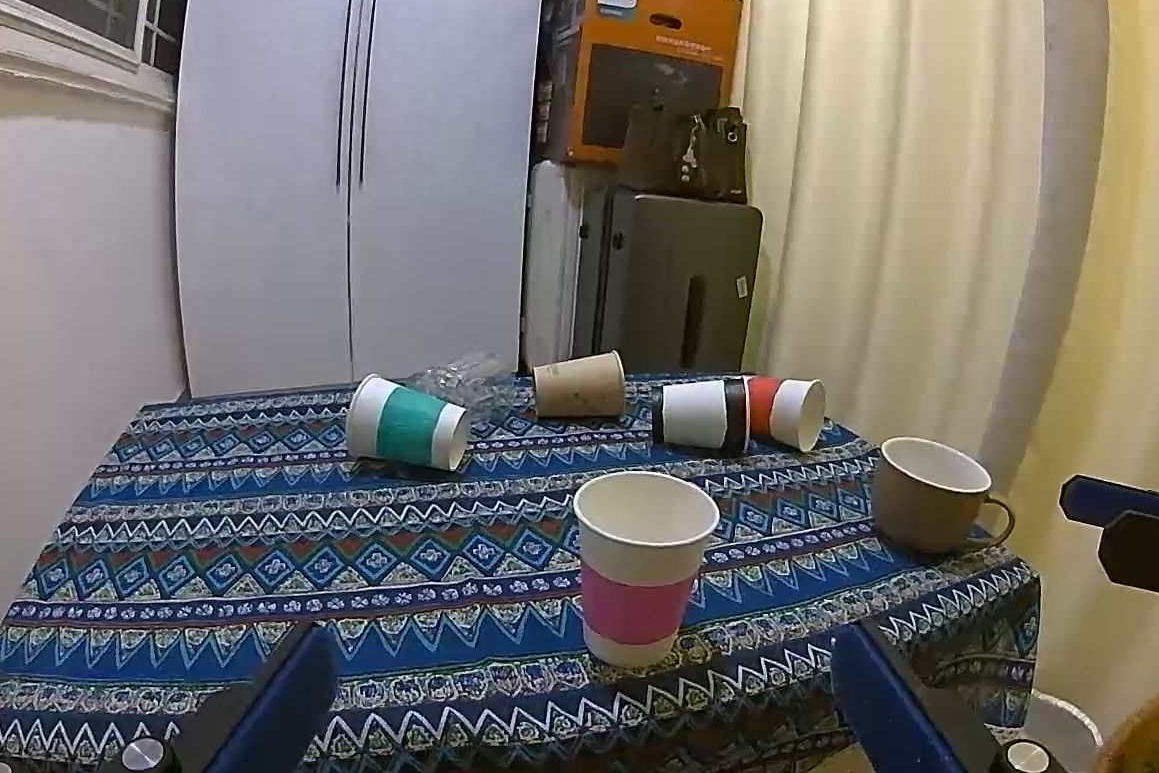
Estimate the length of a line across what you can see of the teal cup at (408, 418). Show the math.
Actual size ≈ 6.5 cm
Edge pixels: (401, 465), (413, 388)
Apparent size = √((413 - 401)² + (465 - 388)²) = 78 px
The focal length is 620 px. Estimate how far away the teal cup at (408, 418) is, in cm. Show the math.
Distance from the camera = focal length · actual size / apparent size = 620 · 6.5 / 78 = 51.7 cm
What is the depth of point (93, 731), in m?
0.22
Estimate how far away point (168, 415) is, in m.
0.57
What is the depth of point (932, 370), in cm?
102.6
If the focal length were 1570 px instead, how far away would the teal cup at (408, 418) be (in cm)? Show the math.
Distance from the camera = focal length · actual size / apparent size = 1570 · 6.5 / 78 = 130.8 cm
